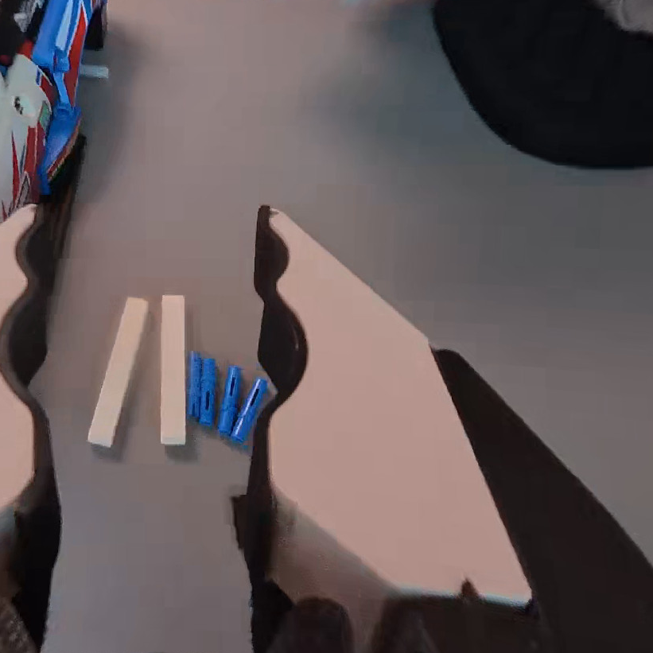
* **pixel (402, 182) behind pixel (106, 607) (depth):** 10 centimetres.
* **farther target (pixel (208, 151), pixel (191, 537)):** Pixel (208, 151).
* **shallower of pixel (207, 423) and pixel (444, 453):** Pixel (444, 453).
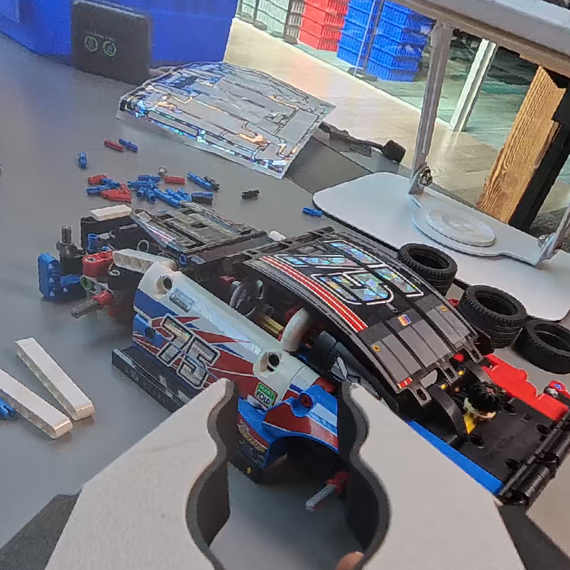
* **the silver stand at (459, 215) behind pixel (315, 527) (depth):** 33 centimetres.
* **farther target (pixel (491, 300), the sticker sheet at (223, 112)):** The sticker sheet at (223, 112).
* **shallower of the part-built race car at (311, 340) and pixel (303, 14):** The part-built race car at (311, 340).
